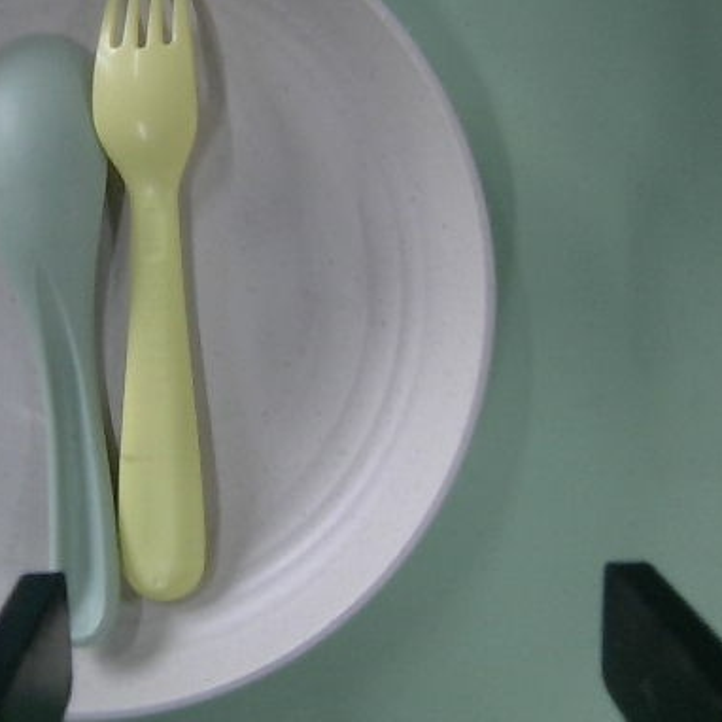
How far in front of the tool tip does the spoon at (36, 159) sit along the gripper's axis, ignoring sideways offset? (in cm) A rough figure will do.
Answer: 6
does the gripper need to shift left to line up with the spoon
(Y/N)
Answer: Y
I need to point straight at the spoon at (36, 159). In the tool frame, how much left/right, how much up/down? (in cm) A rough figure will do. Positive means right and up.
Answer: -7, 8
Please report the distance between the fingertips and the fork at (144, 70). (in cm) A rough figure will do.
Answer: 13
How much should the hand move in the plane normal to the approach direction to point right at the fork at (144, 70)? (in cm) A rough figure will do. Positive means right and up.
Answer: -4, 10
